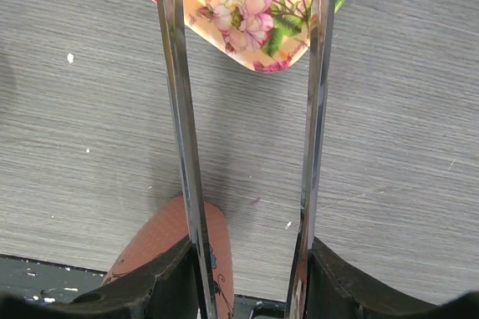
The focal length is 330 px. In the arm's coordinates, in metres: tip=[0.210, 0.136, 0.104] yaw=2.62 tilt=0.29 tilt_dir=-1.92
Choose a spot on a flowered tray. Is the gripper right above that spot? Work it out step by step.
Flowered tray: at (262, 33)
Going straight down, the gripper lands at: (261, 152)
Error right in the picture ≈ 0.000 m
Error up in the picture ≈ 0.075 m
Picture right, in the arm's axes = (cos(yaw), sin(yaw)) = (cos(2.62), sin(2.62)) = (-0.867, 0.498)
Picture up, in the arm's axes = (-sin(yaw), cos(yaw)) = (-0.498, -0.867)
Move = error right · picture right + error up · picture up = 0.000 · (-0.867, 0.498) + 0.075 · (-0.498, -0.867) = (-0.037, -0.065) m
New position = tip + move = (0.210, 0.136) + (-0.037, -0.065) = (0.173, 0.071) m
Distance to move = √((-0.037)² + (-0.065)²) = 0.075 m
Lined up (within 0.02 m)? 0.075 ≥ 0.02, so no
